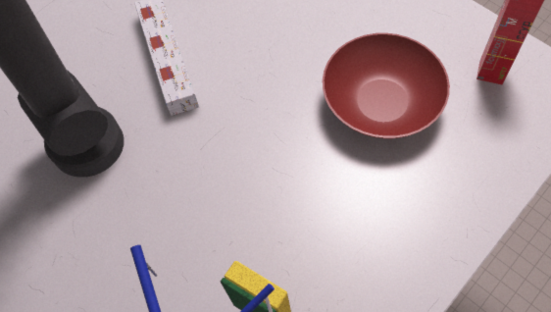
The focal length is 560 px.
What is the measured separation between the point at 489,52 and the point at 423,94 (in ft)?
0.37

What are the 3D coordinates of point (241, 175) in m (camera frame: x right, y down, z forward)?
(-0.049, 0.028, 0.826)

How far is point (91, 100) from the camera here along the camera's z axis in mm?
774

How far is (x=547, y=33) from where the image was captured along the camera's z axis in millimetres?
1884

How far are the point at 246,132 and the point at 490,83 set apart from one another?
392 millimetres

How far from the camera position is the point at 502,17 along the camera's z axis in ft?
2.48

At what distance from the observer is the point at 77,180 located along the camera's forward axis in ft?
2.75

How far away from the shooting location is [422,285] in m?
0.73

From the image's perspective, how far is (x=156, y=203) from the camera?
0.81 m

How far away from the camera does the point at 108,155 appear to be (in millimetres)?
823

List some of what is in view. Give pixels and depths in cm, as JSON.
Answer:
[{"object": "bowl", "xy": [385, 85], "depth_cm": 88.0}, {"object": "box", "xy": [166, 56], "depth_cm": 89.4}, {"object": "sponge", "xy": [248, 286], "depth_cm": 58.4}]

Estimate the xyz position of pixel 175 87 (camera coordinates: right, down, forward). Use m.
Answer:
(-0.149, -0.101, 0.864)

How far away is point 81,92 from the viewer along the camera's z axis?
77.0 cm
